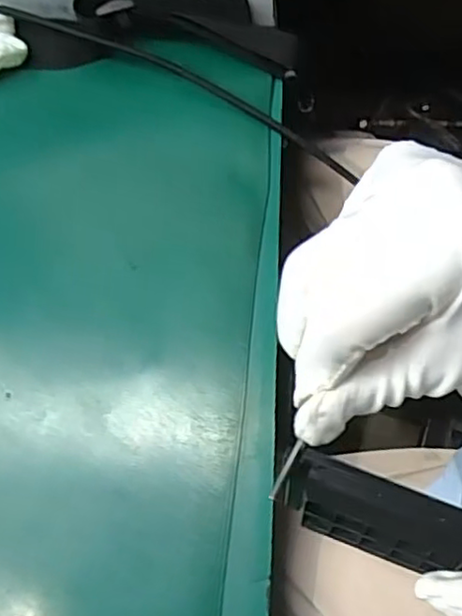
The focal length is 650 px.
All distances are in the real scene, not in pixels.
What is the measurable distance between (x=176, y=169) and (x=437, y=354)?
285 millimetres

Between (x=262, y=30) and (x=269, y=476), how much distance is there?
0.965 feet

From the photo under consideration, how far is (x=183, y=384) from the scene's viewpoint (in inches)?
16.16

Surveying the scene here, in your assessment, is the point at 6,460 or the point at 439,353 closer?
the point at 439,353

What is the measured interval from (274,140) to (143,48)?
0.11 m

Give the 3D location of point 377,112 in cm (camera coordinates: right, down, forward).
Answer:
(23.8, -31.2, 105.0)

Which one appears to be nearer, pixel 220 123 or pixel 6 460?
pixel 6 460

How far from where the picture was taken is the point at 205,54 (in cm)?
45.9

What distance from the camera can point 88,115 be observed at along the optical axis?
47.2 cm

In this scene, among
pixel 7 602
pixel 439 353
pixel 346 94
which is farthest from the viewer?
pixel 346 94

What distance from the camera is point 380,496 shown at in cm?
21.6

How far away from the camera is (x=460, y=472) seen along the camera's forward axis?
36.3 centimetres

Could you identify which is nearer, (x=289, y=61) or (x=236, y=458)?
(x=236, y=458)

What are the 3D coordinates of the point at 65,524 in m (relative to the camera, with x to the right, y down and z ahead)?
(-0.098, 0.131, 0.397)

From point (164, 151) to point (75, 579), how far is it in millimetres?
278

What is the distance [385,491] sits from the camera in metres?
0.22

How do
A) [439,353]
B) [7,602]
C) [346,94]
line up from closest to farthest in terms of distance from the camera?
[439,353]
[7,602]
[346,94]

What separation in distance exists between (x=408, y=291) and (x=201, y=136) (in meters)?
0.30

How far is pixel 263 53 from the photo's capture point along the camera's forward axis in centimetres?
45.1

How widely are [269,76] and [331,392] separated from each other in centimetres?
29.7

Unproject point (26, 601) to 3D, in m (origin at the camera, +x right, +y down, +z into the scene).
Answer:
(-0.117, 0.171, 0.383)

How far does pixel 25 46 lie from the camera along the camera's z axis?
0.48 meters

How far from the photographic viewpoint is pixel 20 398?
1.392 ft
